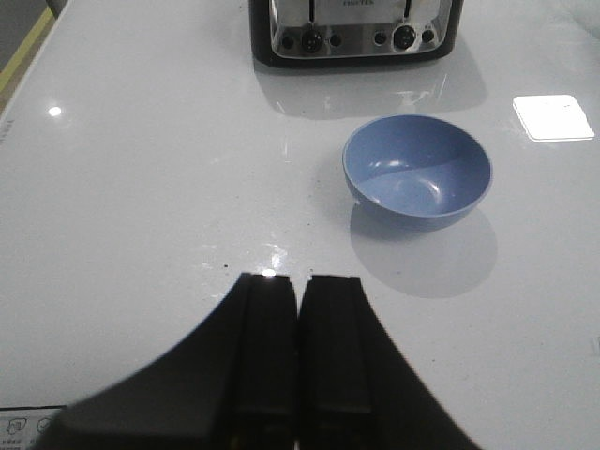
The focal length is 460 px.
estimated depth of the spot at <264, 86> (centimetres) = 59.6
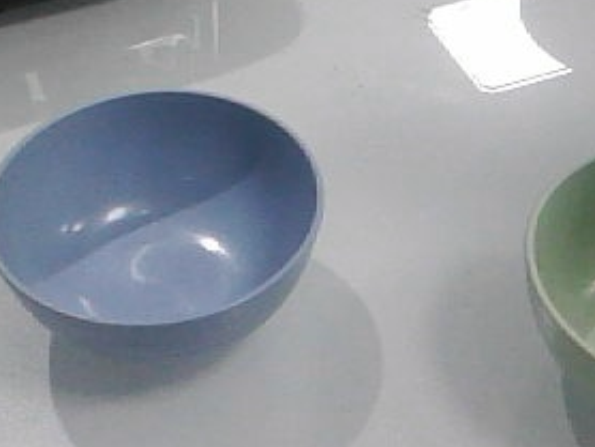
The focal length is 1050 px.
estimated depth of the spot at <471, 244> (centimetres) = 47.1
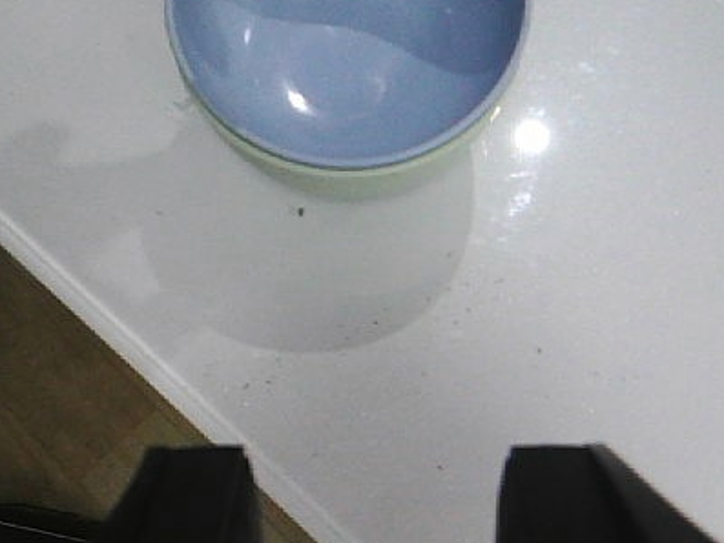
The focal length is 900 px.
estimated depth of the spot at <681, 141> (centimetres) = 39.4
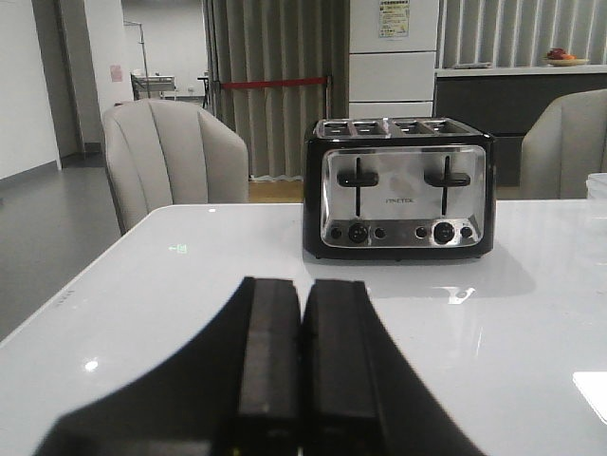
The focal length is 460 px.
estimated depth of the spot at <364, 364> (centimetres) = 8.3
